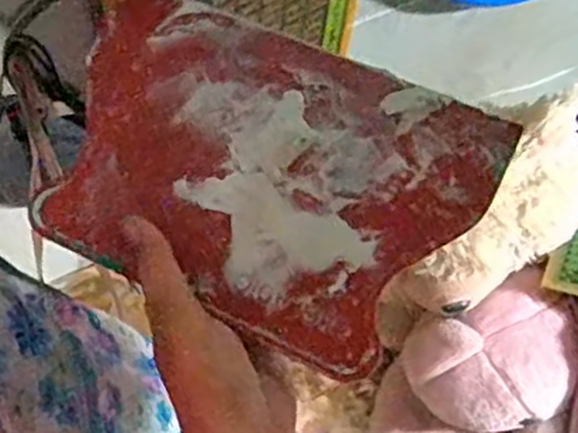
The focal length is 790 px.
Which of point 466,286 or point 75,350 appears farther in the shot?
point 466,286

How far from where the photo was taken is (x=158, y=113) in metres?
0.389

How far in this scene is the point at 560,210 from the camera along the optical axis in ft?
2.388

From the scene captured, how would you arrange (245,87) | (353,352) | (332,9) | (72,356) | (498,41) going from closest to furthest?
(353,352)
(245,87)
(72,356)
(332,9)
(498,41)

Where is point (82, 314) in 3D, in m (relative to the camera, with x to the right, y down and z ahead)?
(-0.123, 0.058, 0.466)

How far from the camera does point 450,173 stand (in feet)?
1.197

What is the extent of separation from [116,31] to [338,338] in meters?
0.195

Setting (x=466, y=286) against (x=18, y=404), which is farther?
(x=466, y=286)

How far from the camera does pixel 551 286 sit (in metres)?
0.715

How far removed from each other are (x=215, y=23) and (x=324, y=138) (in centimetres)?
8.7

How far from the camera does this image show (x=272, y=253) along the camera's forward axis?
36.1 centimetres

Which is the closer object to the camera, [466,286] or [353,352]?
[353,352]

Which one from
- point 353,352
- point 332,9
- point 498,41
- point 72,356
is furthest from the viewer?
point 498,41

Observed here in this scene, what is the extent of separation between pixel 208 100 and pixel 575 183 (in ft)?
1.514

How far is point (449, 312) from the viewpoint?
2.404 ft

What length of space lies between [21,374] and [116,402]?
80 millimetres

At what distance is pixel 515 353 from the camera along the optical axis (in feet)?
2.401

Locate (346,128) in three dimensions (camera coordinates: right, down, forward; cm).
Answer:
(2.7, -4.2, 37.6)

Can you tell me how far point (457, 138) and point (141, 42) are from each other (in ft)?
0.547

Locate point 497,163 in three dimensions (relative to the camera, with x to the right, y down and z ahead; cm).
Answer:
(9.5, -2.4, 36.5)

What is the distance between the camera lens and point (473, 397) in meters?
0.742

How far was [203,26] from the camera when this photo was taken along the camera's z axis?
40.2 cm

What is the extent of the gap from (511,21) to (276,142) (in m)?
0.517
